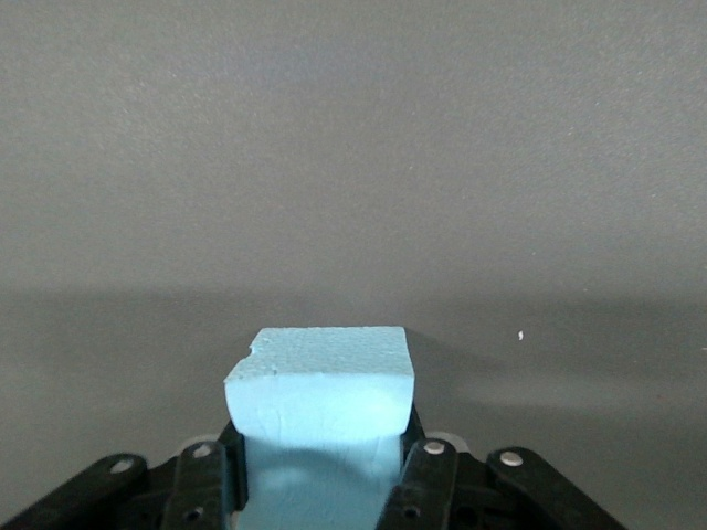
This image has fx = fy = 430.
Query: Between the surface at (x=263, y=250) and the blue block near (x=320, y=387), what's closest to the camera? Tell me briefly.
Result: The blue block near (x=320, y=387) is closer to the camera.
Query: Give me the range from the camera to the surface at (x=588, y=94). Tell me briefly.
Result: About 16 centimetres from the camera.
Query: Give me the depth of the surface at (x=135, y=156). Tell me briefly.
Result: I'd estimate 17 centimetres.
